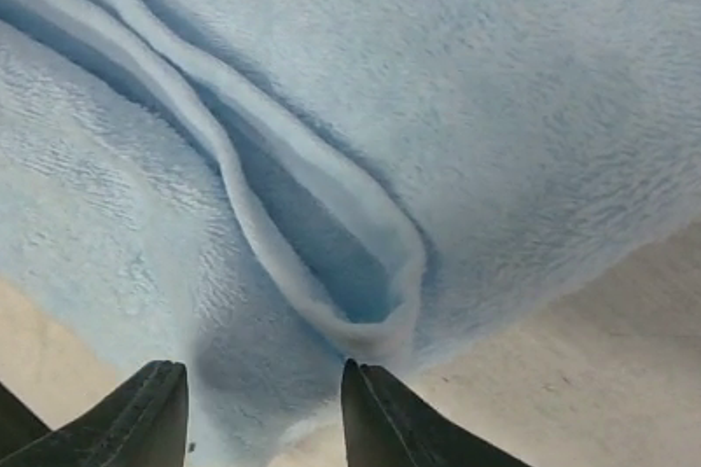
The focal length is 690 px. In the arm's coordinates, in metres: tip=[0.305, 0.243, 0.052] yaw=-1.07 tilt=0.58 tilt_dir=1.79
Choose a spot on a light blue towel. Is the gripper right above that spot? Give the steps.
Light blue towel: pixel (278, 121)
Going straight down, the gripper lands at: (281, 333)
Error right in the picture ≈ -0.016 m
Error up in the picture ≈ 0.038 m
Picture right, in the arm's axes = (cos(yaw), sin(yaw)) = (cos(-1.07), sin(-1.07)) = (0.480, -0.877)
Picture up, in the arm's axes = (-sin(yaw), cos(yaw)) = (0.877, 0.480)
Move = error right × picture right + error up × picture up = -0.016 × (0.480, -0.877) + 0.038 × (0.877, 0.480) = (0.026, 0.032) m
Target = tip + move = (0.305, 0.243) + (0.026, 0.032) = (0.331, 0.275) m
Length of the move = √(0.026² + 0.032²) = 0.041 m
Lined up (within 0.02 m)? 0.041 ≥ 0.02, so no
